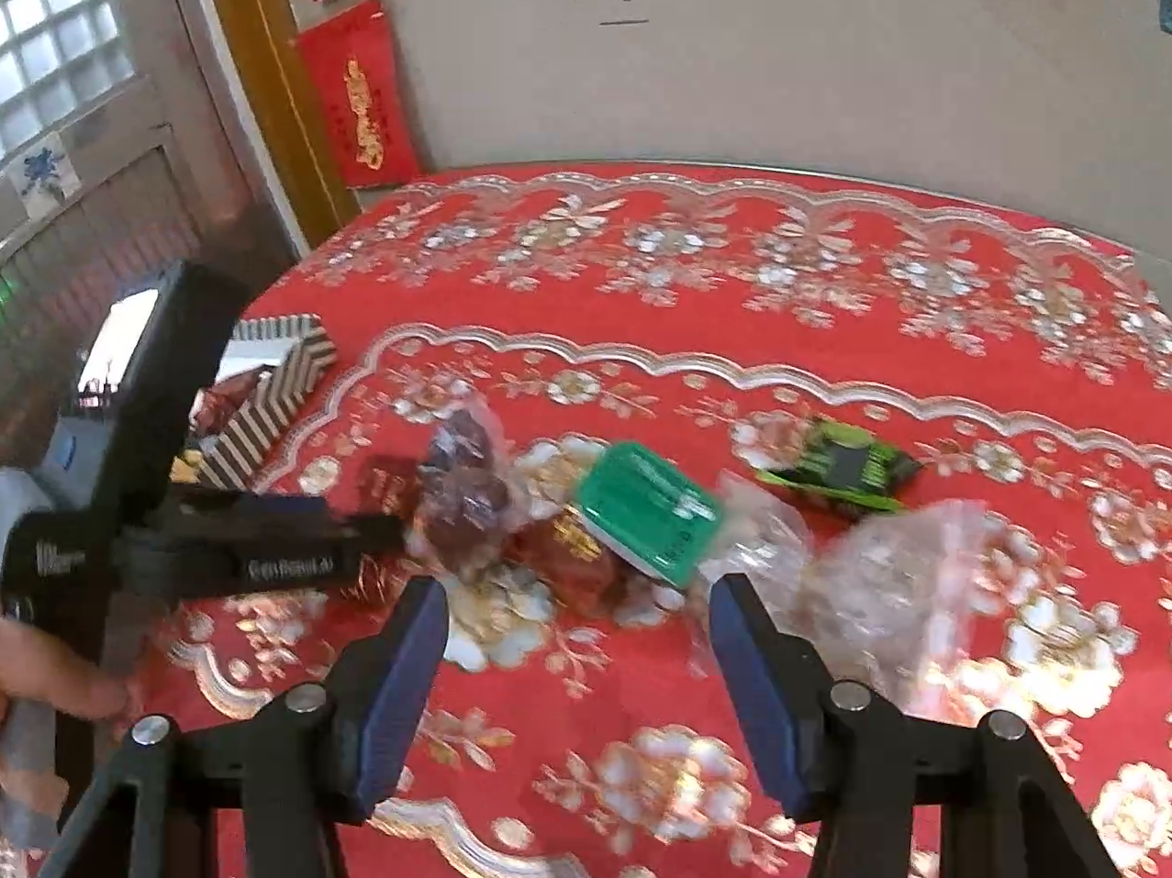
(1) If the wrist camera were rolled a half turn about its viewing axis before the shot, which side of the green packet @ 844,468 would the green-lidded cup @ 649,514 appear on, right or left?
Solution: right
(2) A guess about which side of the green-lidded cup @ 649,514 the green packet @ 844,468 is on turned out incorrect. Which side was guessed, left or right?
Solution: left
